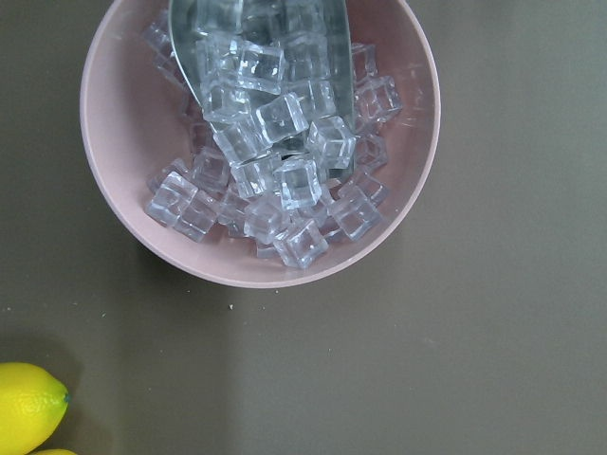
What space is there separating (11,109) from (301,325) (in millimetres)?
279

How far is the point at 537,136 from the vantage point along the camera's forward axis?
0.344 m

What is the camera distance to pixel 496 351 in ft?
1.145

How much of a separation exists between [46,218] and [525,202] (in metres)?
0.374

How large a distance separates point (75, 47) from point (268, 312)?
253mm

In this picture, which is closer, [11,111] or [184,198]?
[184,198]

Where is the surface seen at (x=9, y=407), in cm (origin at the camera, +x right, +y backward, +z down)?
(-19.6, -28.9, 12.0)

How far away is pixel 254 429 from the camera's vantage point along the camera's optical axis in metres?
0.347

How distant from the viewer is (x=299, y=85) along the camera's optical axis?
25.1cm

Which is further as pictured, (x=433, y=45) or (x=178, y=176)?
(x=433, y=45)

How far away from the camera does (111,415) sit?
34.3 cm

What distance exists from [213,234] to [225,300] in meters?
0.072

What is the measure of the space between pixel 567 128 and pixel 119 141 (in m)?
0.330

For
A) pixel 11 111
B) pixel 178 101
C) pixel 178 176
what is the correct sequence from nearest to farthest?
pixel 178 176, pixel 178 101, pixel 11 111

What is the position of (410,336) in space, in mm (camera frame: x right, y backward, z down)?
(83, -347, 87)

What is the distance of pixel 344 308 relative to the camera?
345 mm

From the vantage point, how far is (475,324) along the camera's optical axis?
1.142 feet

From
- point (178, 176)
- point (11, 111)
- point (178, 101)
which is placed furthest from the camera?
point (11, 111)

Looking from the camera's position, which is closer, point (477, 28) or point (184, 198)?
point (184, 198)

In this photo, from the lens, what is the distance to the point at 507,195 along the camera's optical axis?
34.5cm

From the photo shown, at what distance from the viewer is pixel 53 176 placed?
33.8 centimetres

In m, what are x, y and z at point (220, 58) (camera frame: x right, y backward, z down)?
(-0.048, -0.251, -0.096)

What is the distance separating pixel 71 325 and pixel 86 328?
0.012 m
